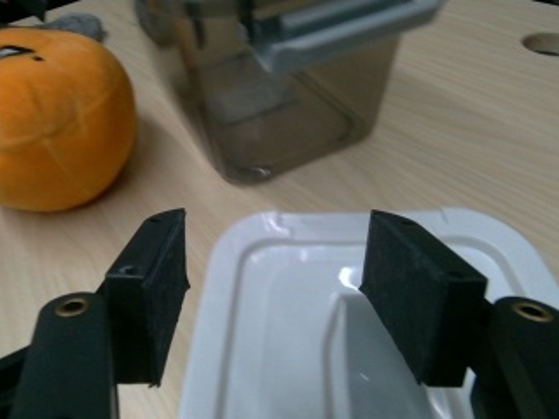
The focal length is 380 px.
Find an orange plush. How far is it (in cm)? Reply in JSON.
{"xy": [32, 117], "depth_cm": 19.8}
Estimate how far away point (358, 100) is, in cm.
24.6
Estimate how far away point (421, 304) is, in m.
0.08
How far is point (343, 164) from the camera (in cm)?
26.6
